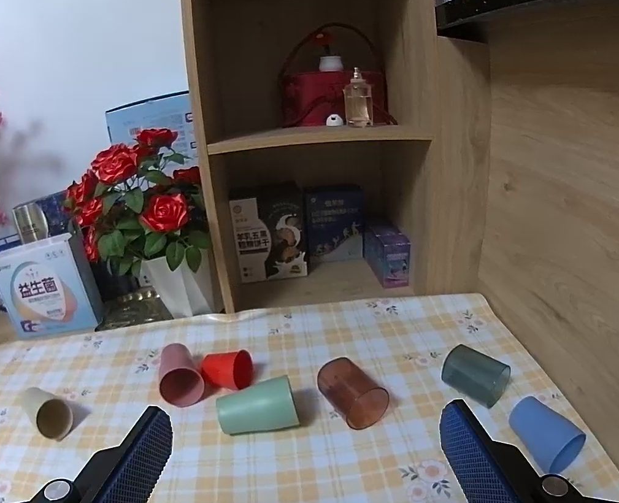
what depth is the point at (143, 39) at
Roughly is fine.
It's roughly 844 millimetres from the lens.
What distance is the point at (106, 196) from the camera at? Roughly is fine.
The depth is 588 millimetres.
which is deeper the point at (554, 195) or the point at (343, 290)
Looks like the point at (343, 290).
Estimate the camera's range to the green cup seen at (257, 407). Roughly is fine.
It's 458 millimetres away.
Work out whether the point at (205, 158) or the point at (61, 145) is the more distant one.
The farther one is the point at (61, 145).
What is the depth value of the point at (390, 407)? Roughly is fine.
Its depth is about 511 millimetres.
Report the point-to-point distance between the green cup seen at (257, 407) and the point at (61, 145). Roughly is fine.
Roughly 956 millimetres in a straight line.
